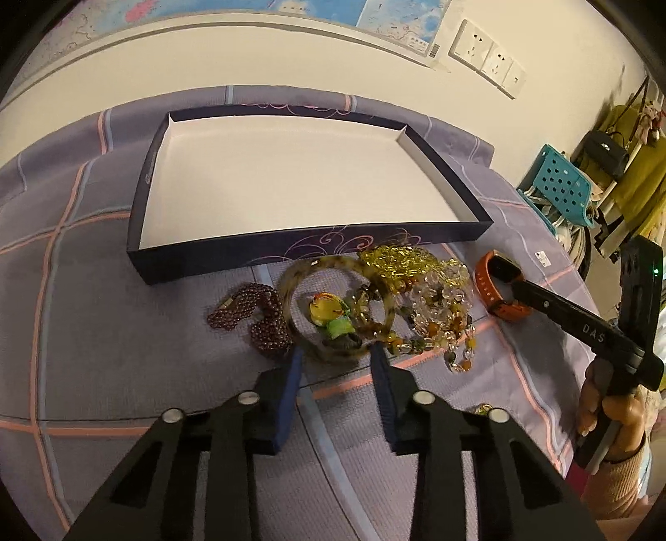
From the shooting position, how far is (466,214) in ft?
0.800

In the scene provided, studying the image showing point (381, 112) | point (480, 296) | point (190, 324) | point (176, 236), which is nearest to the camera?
point (190, 324)

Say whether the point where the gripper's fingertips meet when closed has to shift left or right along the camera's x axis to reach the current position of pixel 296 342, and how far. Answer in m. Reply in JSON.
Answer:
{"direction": "left", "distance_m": 0.019}

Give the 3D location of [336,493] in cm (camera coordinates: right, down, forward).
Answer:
(0.1, 9.9, 9.3)

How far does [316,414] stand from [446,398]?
0.081 meters

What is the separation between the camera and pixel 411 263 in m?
0.176

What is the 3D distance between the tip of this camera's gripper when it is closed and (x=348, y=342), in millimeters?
11

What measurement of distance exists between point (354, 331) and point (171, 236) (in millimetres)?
132

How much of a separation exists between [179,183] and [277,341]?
0.152m

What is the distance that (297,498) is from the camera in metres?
0.088

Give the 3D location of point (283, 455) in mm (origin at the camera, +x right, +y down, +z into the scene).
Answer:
(-24, 78, 99)

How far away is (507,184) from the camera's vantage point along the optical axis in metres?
0.411

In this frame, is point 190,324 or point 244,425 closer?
point 244,425

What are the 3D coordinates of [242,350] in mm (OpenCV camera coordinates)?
(-47, 32, 122)

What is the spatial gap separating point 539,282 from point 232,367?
1.101 ft

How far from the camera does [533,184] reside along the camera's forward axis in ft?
2.099

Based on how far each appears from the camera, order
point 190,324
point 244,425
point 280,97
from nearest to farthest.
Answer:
point 244,425
point 190,324
point 280,97

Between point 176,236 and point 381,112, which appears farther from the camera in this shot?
point 381,112

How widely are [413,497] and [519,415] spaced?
0.107 metres

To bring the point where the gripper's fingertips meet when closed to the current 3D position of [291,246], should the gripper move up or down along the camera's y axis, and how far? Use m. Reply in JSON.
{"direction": "up", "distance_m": 0.058}

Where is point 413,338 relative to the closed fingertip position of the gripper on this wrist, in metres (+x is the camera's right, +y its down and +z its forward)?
(0.050, -0.003, 0.022)

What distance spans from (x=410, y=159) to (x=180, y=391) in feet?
1.117

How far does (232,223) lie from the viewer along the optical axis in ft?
0.527

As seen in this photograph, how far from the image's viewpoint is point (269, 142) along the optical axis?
0.224m

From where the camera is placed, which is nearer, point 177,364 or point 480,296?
point 177,364

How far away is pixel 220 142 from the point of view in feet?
0.675

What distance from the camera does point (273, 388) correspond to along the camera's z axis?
0.271ft
